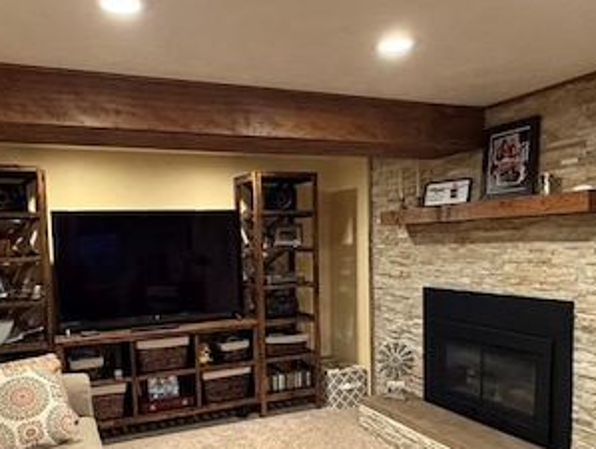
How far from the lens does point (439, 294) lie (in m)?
3.71

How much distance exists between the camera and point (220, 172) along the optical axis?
178 inches

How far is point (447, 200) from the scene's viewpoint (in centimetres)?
371

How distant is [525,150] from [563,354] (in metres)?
1.16

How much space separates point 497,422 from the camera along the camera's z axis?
3.25 m

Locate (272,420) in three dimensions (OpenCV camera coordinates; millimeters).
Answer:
(-207, 1497, 3953)

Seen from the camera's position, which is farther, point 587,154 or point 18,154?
point 18,154

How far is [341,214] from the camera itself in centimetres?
481

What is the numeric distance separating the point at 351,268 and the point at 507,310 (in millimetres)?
1655

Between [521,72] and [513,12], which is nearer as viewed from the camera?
[513,12]

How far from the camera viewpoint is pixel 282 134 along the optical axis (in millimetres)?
2918

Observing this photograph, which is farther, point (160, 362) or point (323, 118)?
point (160, 362)

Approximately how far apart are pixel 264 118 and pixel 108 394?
2.20 m

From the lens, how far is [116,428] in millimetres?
3651

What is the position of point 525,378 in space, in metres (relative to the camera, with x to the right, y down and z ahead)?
(1.30, 0.90, 3.14)

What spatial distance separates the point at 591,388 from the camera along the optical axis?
2.81m

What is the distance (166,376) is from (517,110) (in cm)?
288

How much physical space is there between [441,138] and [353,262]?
158cm

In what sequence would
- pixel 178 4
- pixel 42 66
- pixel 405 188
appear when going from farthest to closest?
pixel 405 188
pixel 42 66
pixel 178 4

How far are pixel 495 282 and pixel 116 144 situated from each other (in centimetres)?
234

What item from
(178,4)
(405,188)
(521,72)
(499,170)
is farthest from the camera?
(405,188)

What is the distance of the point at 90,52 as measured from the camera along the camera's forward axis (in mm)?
2246

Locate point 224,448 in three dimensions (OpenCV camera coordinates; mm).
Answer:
(-498, 1494, 3417)
